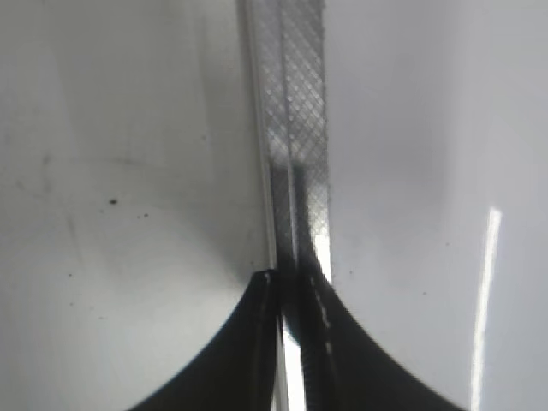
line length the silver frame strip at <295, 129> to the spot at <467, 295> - 0.075 m
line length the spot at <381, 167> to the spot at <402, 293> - 0.040 m
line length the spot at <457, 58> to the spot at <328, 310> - 0.071 m
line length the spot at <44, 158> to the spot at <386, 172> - 0.088 m
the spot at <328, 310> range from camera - 0.093 m
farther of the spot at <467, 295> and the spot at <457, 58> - the spot at <467, 295>
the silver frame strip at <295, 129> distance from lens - 0.105 m
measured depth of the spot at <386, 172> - 0.112 m
